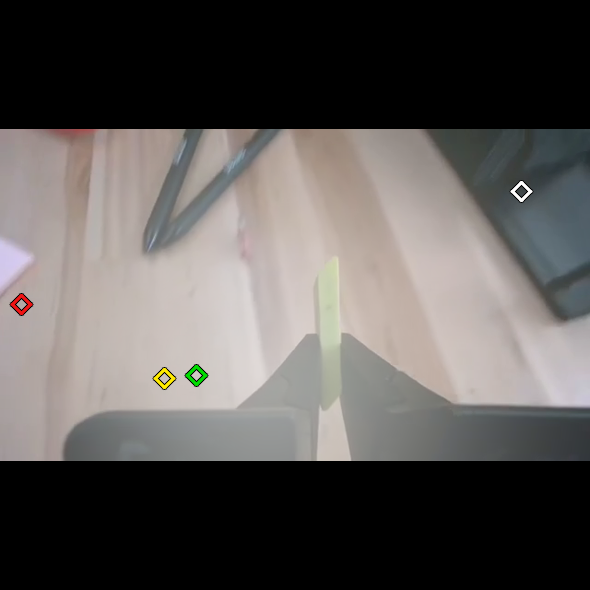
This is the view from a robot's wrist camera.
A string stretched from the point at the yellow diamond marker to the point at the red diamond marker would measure 0.085 m.
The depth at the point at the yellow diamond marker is 0.139 m.
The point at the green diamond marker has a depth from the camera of 0.140 m.
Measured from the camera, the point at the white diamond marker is 0.194 m away.
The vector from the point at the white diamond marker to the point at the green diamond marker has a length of 0.226 m.
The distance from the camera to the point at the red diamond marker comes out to 0.150 m.
